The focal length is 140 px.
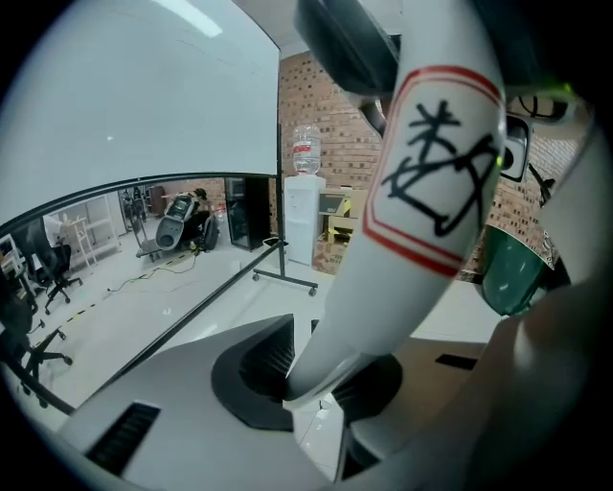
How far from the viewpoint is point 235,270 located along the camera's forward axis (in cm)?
134.2

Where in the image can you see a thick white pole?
(421, 182)

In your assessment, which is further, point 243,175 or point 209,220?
point 209,220

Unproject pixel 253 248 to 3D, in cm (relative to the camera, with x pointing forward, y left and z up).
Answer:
(176.1, 60.0, -11.6)

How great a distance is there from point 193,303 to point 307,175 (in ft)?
4.656

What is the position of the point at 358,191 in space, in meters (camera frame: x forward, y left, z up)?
(1.060, -0.452, 0.380)

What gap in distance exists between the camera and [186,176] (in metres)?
0.342

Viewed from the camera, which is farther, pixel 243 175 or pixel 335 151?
pixel 335 151

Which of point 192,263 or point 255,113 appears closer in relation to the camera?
point 255,113

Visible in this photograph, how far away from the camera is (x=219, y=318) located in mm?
831

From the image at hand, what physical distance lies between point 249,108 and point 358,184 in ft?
3.839

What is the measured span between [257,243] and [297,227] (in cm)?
70.9

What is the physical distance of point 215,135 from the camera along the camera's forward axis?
15.40 inches

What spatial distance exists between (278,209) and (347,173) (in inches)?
34.66

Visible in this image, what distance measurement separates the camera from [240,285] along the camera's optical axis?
1164 millimetres

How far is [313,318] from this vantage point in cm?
88.5

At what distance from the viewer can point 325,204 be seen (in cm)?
122.1

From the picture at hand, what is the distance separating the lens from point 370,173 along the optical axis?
125.4cm
